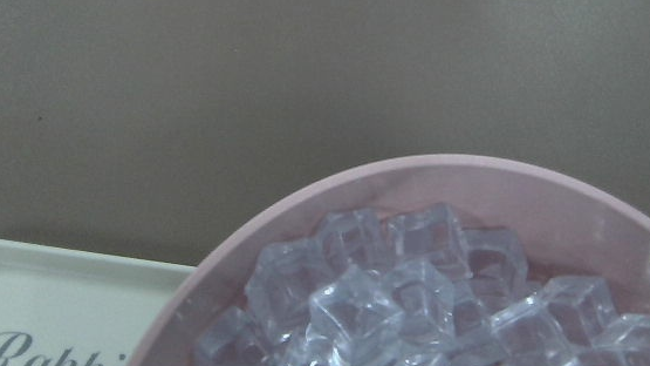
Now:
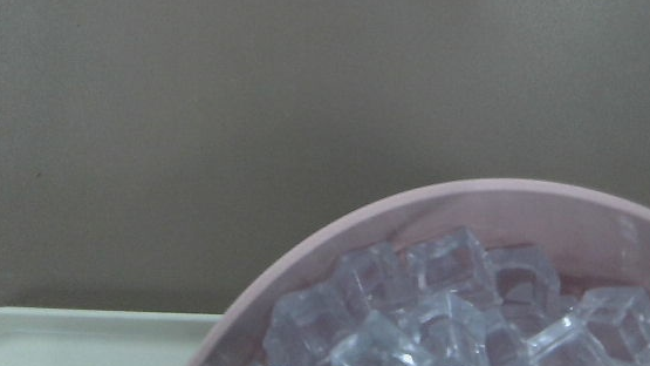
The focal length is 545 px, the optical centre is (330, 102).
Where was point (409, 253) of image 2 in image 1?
[390, 224]
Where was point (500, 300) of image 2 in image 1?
[471, 274]
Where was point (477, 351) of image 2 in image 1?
[445, 318]
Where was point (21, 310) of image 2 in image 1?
[9, 244]
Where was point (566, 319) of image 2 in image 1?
[529, 299]
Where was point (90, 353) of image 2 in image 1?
[72, 292]
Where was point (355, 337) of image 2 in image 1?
[334, 285]
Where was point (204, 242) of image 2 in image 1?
[193, 199]
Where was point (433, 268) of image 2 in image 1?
[411, 238]
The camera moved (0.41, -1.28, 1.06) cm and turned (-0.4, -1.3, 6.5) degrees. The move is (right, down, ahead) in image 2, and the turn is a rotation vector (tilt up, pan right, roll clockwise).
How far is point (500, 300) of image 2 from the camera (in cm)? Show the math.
In image 1: (471, 274)
Lens distortion: small
With the camera's turn undone = (471, 274) rotated by (0.4, 1.3, -6.5) degrees = (502, 253)
Parallax in y = 253 - 300 = -47 px
Pixels from centre = 253 - 102 = 151 px
Depth = (focal length × move down - pixels from centre × move ahead) / parallax = (545 × (-1.28) - 151 × 1.06) / (-47) = (-697.6 - 160.06) / (-47) = -857.66 / (-47) = 18.2 cm
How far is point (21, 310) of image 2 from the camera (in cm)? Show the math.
In image 1: (9, 244)
Lens distortion: small
With the camera's turn undone = (9, 244) rotated by (0.4, 1.3, -6.5) degrees = (44, 272)
Parallax in y = 272 - 310 = -38 px
Pixels from centre = 272 - 102 = 170 px
Depth = (focal length × move down - pixels from centre × move ahead) / parallax = (545 × (-1.28) - 170 × 1.06) / (-38) = (-697.6 - 180.2) / (-38) = -877.8 / (-38) = 23.1 cm
